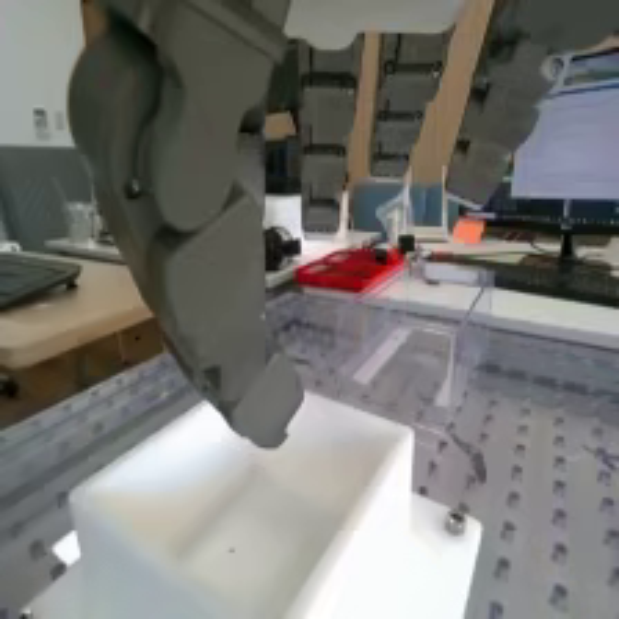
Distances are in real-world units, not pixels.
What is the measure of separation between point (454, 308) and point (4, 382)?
8.669 ft

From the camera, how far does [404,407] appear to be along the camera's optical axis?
1.060ft

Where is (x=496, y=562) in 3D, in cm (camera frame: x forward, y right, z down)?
(19.6, 9.5, 10.0)

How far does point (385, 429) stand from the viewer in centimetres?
17.9

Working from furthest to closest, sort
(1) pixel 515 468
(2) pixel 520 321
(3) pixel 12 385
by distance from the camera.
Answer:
(3) pixel 12 385, (2) pixel 520 321, (1) pixel 515 468

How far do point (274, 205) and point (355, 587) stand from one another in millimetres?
1105

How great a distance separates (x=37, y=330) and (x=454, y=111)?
2611 millimetres

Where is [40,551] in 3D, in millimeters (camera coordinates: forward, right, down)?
(209, -152, 102)

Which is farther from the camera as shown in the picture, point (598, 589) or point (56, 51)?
point (56, 51)

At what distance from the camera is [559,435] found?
0.29 meters

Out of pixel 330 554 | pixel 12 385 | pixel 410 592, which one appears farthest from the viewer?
pixel 12 385

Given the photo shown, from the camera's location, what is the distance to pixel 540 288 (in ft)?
2.69

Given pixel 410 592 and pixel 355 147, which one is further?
pixel 355 147

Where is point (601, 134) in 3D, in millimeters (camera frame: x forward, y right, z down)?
(897, 686, -314)

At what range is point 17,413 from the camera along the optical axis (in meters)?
1.93

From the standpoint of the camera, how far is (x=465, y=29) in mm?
2448

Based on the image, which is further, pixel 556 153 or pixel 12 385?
pixel 12 385

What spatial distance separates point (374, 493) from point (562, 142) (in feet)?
3.50

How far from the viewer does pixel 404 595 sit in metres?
0.17

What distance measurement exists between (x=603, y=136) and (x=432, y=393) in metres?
0.88

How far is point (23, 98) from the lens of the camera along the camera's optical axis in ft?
11.43

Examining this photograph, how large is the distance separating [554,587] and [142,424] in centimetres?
29.2

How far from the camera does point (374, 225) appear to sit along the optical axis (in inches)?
109.00
